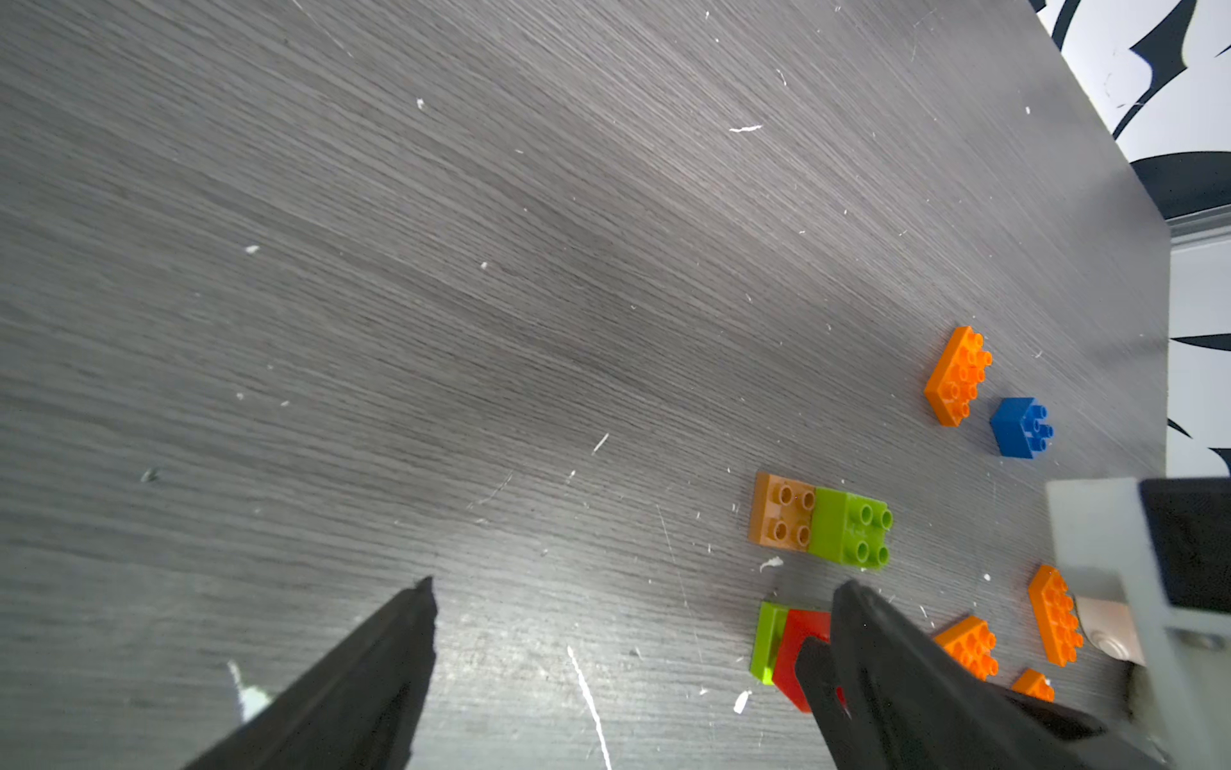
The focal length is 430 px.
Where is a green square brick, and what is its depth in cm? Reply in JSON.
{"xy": [853, 520], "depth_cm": 20.8}
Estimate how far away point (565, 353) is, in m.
0.178
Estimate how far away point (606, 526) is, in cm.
18.1
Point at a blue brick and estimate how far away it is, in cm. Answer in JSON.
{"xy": [1019, 428], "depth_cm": 31.6}
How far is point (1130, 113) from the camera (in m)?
0.521
